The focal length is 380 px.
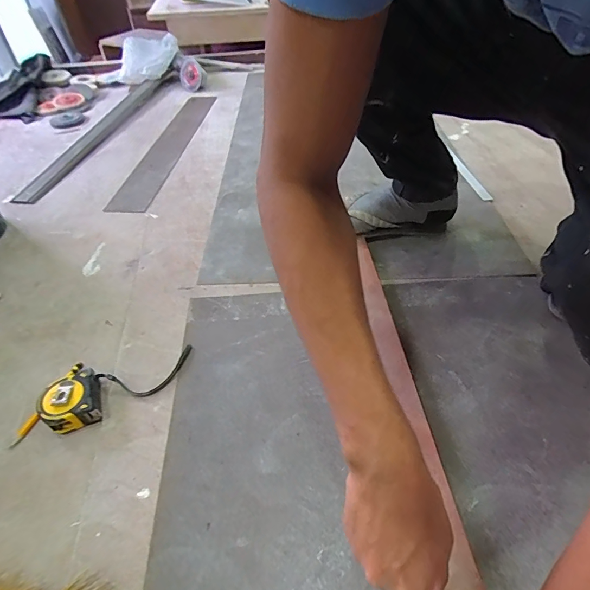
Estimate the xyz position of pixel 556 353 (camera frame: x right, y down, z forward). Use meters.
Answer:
(0.366, 0.082, 0.531)

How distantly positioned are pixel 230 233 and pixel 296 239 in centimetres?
46.7

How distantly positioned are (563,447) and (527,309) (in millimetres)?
217

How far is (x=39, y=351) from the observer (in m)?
0.55

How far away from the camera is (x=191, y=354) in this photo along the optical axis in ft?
1.78

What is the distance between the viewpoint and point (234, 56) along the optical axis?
1419 mm

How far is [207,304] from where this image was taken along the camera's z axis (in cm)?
61.6

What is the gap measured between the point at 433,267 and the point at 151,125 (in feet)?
2.88

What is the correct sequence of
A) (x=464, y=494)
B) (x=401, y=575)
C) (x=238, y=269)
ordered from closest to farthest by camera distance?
(x=401, y=575) → (x=464, y=494) → (x=238, y=269)

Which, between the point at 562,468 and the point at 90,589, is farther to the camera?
the point at 562,468

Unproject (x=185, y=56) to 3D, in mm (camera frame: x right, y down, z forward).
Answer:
(-386, -839, 1334)

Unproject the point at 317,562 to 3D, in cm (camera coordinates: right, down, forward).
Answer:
(2.2, 26.1, 37.1)

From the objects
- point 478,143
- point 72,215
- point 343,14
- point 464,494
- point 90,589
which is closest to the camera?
point 343,14

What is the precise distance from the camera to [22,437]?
0.46 metres

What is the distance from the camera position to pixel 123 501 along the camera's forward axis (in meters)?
0.41

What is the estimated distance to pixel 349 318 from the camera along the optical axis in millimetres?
299

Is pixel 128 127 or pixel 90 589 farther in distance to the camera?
pixel 128 127

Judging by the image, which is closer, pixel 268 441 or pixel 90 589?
pixel 90 589

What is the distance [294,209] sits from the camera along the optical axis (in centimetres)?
29.9

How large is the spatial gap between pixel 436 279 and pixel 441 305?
2.28 inches

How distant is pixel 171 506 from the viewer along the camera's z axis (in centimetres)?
40.6

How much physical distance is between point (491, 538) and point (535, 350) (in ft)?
0.88

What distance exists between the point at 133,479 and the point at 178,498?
0.199 feet
